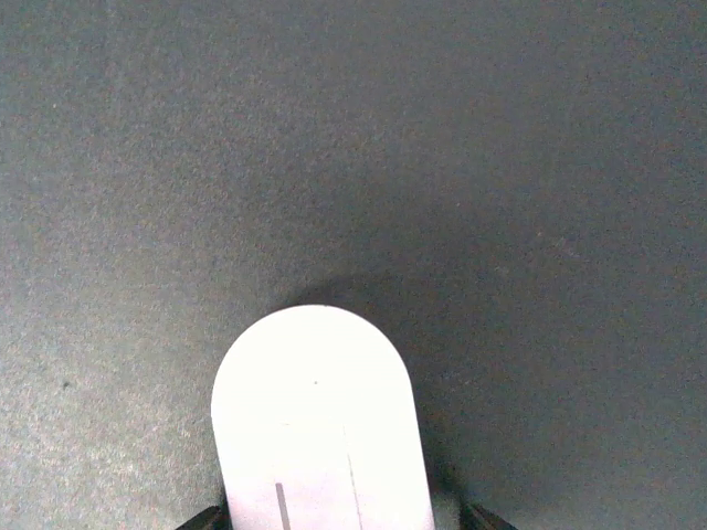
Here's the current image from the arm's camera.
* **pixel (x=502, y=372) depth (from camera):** 10.9 centimeters
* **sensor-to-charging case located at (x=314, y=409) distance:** 9.2 centimeters
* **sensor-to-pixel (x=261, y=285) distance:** 10.6 centimeters
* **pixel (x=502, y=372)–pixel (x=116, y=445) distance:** 8.9 centimeters
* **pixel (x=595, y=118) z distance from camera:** 10.8 centimeters
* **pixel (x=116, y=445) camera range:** 10.6 centimeters
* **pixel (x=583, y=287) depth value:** 11.0 centimeters
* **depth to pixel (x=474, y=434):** 11.0 centimeters
